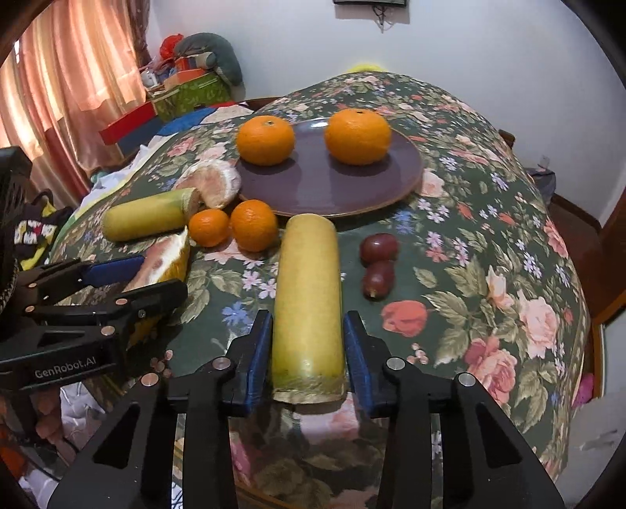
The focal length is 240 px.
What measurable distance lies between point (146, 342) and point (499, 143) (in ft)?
2.113

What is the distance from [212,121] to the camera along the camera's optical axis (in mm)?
837

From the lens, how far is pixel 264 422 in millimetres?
96

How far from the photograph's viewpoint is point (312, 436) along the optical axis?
91 millimetres

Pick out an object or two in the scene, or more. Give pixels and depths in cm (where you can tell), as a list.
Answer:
- pink curtain (71, 78)
- floral cloth (488, 274): 14.9 cm

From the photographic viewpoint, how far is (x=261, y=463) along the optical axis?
82 millimetres

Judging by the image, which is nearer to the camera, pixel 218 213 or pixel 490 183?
pixel 218 213

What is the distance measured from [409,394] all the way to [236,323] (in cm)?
10.2

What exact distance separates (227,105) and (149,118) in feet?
1.274

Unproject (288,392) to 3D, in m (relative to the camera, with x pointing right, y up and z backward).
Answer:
(-0.008, -0.055, -0.091)

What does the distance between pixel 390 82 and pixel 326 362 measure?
63.6cm

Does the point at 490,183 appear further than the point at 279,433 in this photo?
Yes

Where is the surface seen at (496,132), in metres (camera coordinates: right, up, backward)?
(0.444, 0.298, -0.373)

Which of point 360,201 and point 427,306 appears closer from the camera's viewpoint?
point 427,306

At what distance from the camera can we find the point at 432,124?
0.341 metres

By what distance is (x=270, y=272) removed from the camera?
0.517 ft

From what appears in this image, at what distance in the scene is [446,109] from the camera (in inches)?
15.06

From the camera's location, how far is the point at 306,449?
3.42 inches
